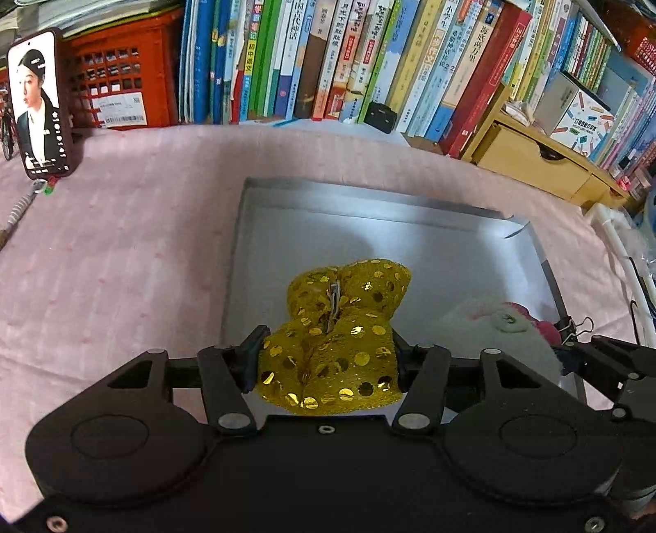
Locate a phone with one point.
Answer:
(39, 103)

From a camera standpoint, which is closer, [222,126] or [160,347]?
[160,347]

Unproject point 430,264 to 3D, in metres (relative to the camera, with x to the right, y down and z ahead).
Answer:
(0.089, 0.005, 0.252)

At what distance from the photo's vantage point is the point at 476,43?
0.259m

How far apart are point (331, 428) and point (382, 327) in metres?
0.074

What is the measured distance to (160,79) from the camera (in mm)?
232

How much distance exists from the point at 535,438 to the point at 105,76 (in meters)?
0.390

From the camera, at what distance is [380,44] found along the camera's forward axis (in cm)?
27.7

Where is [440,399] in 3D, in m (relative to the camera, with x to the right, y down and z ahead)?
(0.029, 0.035, 0.067)

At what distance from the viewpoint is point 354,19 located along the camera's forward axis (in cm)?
25.0

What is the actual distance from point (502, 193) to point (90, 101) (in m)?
0.515

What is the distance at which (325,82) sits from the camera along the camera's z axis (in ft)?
1.013

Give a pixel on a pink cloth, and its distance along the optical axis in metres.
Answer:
(123,246), 0.203 metres

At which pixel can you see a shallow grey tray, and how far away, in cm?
(369, 197), 24.9 cm

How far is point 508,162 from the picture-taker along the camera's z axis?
0.351 metres

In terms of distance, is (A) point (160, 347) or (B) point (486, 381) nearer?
(B) point (486, 381)

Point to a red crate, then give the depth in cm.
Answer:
(123,82), 22.4 cm

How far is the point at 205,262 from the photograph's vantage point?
213 millimetres

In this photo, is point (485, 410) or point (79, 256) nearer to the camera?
point (485, 410)

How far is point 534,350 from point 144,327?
242 millimetres

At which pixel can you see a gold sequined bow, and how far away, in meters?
(340, 328), 0.130 meters

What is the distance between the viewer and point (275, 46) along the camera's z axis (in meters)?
0.262
